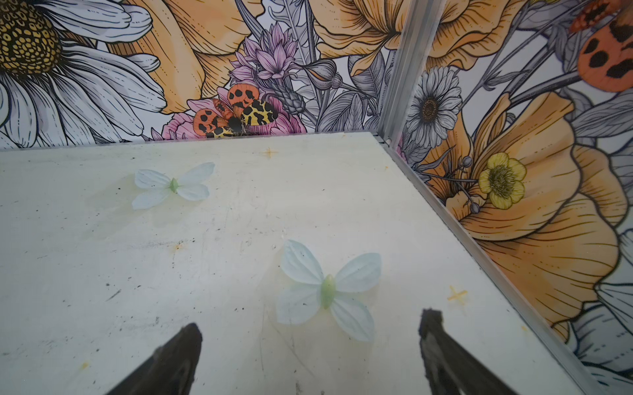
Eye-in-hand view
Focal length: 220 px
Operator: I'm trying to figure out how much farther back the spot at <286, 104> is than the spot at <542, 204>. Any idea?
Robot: The gap is 17.6 centimetres.
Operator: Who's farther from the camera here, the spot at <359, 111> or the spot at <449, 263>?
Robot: The spot at <359, 111> sits farther back.
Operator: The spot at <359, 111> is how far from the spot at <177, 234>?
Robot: Somewhere around 38.5 centimetres.
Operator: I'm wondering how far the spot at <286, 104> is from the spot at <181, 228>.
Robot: roughly 27.7 centimetres
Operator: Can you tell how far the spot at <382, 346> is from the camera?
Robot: Estimated at 17.8 centimetres.
